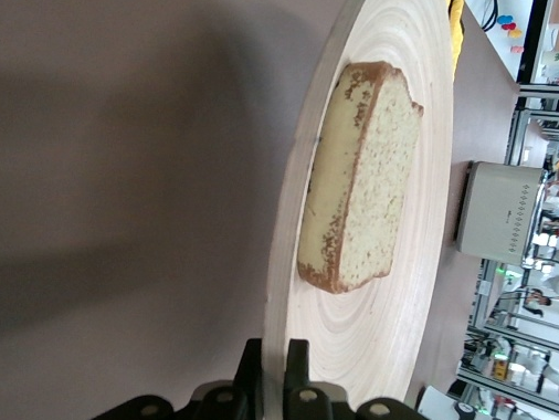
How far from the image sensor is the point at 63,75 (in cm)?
21.5

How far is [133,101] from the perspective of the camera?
0.249 metres

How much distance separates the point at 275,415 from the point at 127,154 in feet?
0.573

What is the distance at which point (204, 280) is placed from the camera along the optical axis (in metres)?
0.328

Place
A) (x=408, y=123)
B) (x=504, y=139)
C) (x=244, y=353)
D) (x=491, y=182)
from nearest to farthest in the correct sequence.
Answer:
1. (x=244, y=353)
2. (x=408, y=123)
3. (x=491, y=182)
4. (x=504, y=139)

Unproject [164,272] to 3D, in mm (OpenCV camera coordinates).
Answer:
(-77, 42, 292)

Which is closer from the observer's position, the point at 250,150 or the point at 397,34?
the point at 397,34

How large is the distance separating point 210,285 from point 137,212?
0.095 metres

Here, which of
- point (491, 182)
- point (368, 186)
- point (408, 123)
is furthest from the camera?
point (491, 182)

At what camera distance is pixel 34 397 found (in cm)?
23.3

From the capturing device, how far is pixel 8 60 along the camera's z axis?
0.195 metres

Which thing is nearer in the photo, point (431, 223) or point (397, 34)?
point (397, 34)

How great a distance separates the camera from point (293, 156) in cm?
14.7

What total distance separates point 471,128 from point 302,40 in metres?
0.788

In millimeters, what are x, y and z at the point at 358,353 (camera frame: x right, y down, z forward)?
(51, 93, 273)

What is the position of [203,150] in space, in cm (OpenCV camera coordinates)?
(-5.2, -4.1, 30.1)

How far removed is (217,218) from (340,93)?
6.93 inches

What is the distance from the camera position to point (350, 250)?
18.0 cm

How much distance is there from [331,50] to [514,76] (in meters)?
1.625

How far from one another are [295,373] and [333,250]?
53 mm

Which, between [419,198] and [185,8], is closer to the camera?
[185,8]

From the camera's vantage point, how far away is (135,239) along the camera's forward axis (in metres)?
0.268

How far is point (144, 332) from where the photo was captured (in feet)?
0.943
